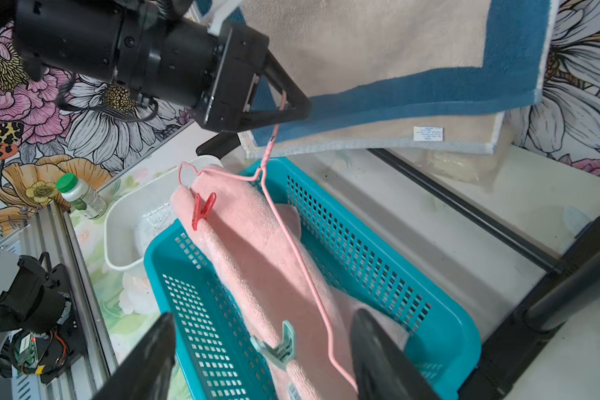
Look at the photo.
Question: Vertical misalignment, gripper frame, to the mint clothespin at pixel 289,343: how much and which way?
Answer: Down: 18.2 centimetres.

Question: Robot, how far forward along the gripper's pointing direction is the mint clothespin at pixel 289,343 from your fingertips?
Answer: Around 11.0 centimetres.

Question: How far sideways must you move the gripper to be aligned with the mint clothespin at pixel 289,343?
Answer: Right: 2.4 centimetres.

